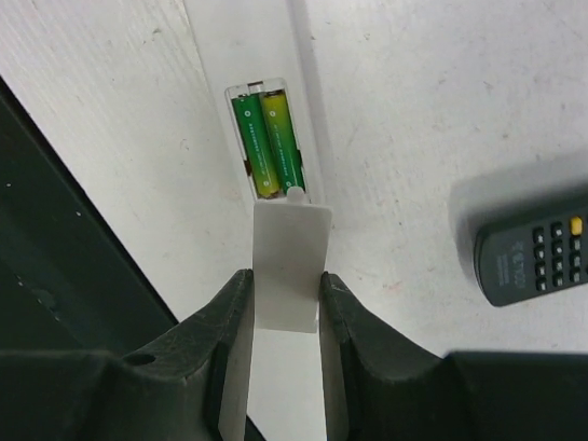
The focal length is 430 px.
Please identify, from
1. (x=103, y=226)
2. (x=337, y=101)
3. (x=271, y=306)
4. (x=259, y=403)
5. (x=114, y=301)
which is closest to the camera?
(x=271, y=306)

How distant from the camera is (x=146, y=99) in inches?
7.20

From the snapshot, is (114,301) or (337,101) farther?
(114,301)

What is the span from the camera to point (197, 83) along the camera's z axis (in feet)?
0.59

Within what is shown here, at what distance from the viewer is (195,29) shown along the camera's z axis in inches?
5.84

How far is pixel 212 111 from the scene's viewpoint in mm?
185

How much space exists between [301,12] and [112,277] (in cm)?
16.9

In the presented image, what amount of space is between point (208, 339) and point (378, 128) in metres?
0.13

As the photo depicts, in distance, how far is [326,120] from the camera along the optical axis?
0.609 ft

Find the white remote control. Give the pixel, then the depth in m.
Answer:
(241, 36), 0.149 m

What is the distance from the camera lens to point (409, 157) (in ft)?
0.64

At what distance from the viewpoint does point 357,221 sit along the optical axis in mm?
212

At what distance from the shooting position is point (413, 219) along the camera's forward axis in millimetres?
211

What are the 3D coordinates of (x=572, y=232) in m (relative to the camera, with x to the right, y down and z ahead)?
(0.121, 0.005, 0.183)

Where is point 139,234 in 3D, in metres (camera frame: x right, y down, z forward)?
(-0.080, 0.007, 0.220)

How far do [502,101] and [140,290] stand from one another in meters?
0.21

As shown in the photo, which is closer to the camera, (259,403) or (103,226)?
(103,226)

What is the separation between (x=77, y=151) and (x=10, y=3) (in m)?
0.06

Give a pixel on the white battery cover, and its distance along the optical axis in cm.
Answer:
[290,262], 14.4 cm
